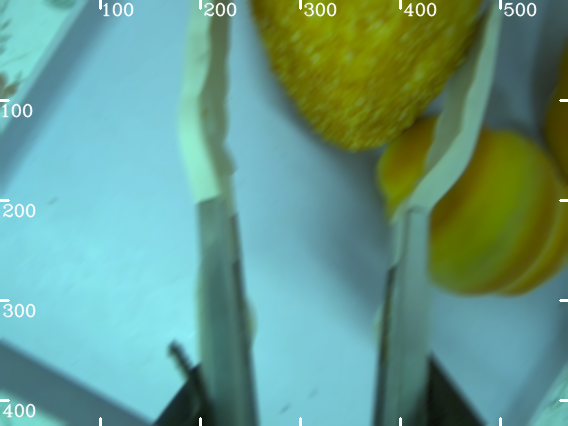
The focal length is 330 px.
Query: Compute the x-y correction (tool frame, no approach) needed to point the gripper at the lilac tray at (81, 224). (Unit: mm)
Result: 101 mm to the left, 7 mm up
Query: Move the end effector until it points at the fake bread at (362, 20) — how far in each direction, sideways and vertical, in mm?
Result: 13 mm to the right, 83 mm up
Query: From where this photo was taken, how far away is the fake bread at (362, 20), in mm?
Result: 94 mm
